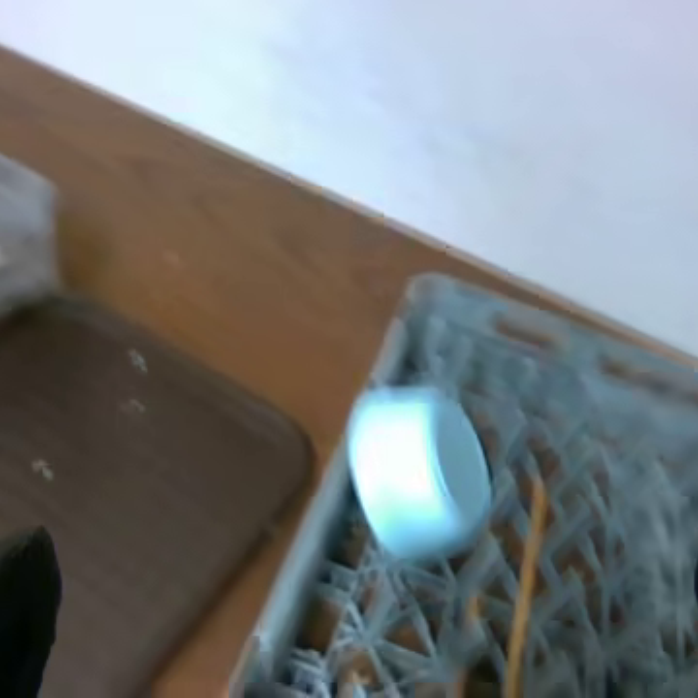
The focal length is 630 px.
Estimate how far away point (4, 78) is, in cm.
79.7
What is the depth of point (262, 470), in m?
0.488
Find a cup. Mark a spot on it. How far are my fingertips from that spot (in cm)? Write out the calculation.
Where the fingertips would meet: at (376, 577), depth ≈ 9.5 cm
Cup: at (419, 466), depth ≈ 37.8 cm
Ahead = object depth - fingertip depth = 37.8 - 9.5 = 28.3 cm
Right of the fingertips ≈ 2.5 cm
Down from the fingertips ≈ 3.7 cm
Distance = sqrt(ahead^2 + right^2 + down^2) = sqrt(28.3^2 + 2.5^2 + 3.7^2) = 28.7 cm
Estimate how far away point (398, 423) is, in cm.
39.4
